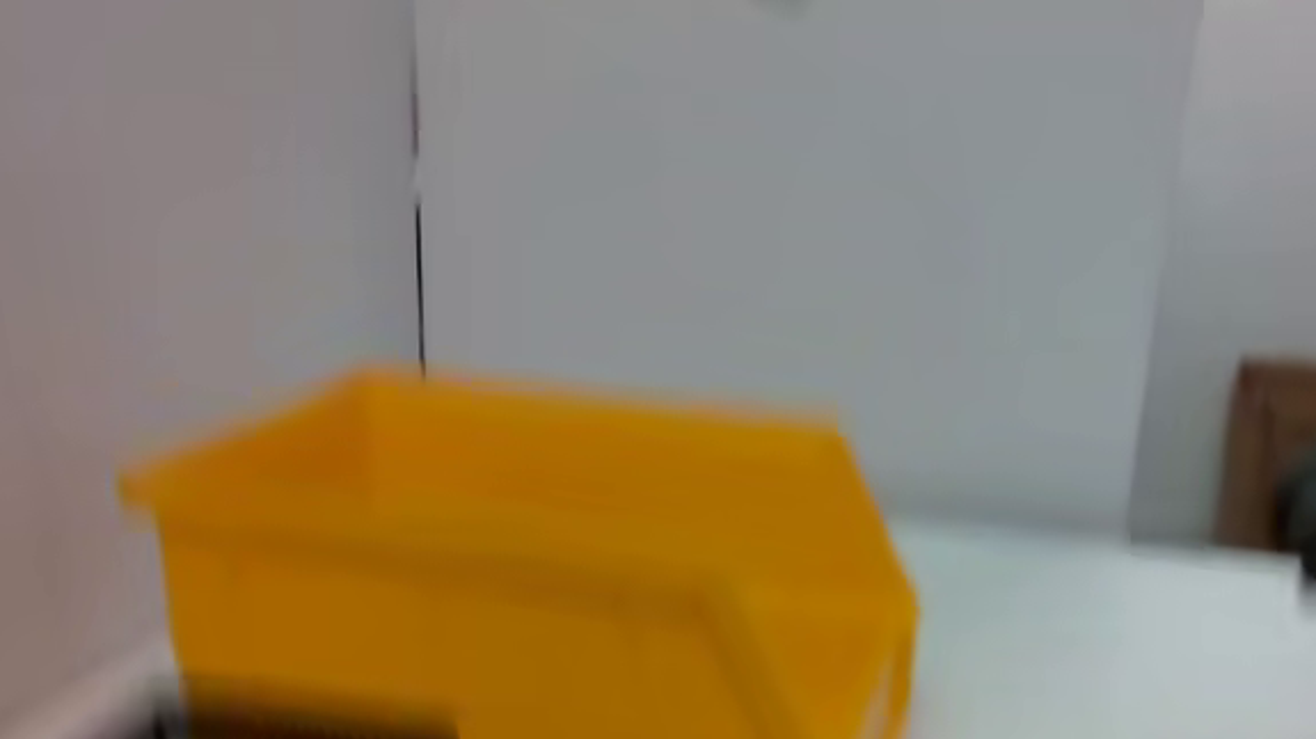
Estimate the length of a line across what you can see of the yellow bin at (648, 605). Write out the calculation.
True size ≈ 26.0 cm
Edges: (171, 607), (904, 698)
Size in the image = √((904 − 171)² + (698 − 607)²) = 739 px
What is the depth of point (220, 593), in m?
0.422
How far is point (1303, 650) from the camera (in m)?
0.647
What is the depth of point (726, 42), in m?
0.763
